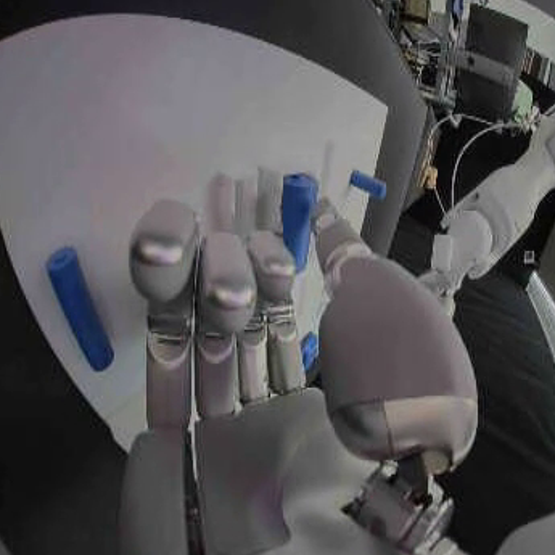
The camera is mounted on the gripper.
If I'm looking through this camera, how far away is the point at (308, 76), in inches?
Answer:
5.3in.
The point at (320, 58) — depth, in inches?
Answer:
I'd say 5.4in.
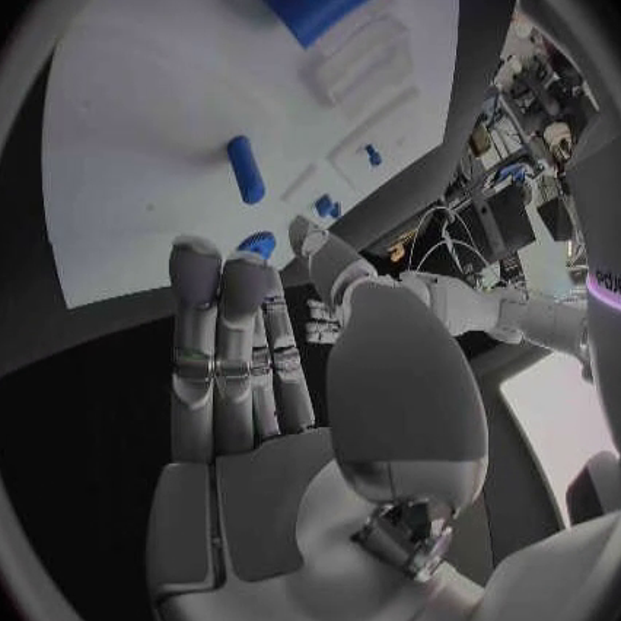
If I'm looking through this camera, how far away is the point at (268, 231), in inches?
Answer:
10.3in.
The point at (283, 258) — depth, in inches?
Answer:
I'd say 15.5in.
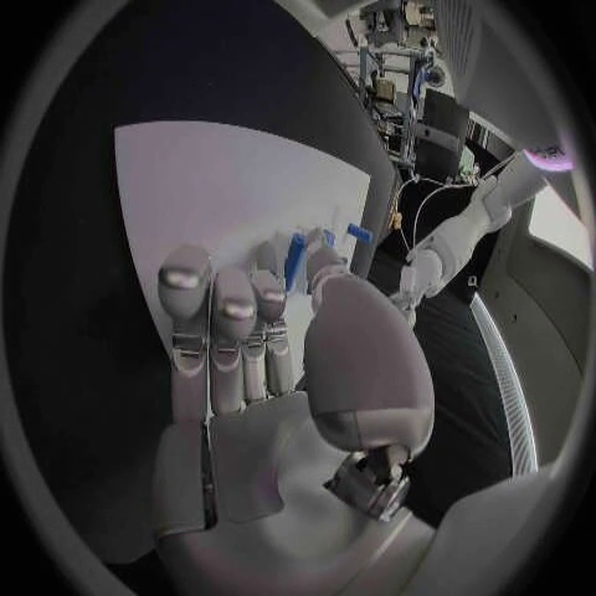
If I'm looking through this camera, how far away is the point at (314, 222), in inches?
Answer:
7.5in.
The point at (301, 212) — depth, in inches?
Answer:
I'd say 6.5in.
